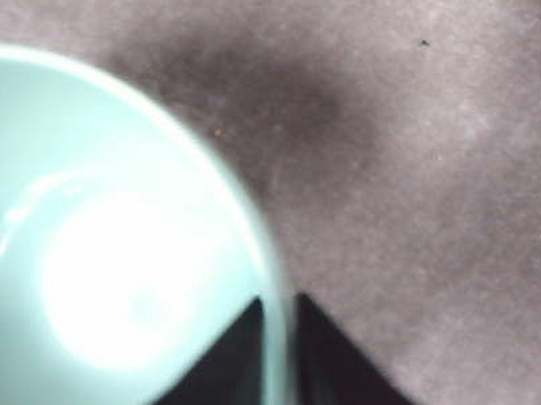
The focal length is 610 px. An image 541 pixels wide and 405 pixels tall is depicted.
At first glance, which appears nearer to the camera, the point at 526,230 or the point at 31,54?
the point at 31,54

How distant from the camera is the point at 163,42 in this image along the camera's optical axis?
0.17 metres

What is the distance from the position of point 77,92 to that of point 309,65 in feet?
0.21

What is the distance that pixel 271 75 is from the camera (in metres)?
0.17

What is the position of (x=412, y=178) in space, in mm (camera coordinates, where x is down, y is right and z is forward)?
(-6, 37, 160)

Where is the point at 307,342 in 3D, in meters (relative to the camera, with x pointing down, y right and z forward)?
(0.023, 0.006, 0.102)

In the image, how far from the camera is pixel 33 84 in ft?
0.42

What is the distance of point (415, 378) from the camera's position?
162mm

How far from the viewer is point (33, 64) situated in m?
0.12

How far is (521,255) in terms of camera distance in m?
0.15

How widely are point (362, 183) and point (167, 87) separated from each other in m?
0.06

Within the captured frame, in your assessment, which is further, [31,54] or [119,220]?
[119,220]

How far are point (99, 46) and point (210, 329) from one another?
8.7 cm

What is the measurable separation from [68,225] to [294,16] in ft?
0.28

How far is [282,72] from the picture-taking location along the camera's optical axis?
0.17m

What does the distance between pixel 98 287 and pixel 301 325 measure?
81mm

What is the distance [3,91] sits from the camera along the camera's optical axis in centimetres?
13.0

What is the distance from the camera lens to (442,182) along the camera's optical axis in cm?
15.8

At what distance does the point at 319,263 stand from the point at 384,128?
40mm

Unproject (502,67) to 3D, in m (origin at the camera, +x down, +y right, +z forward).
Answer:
(-0.035, 0.059, 0.154)
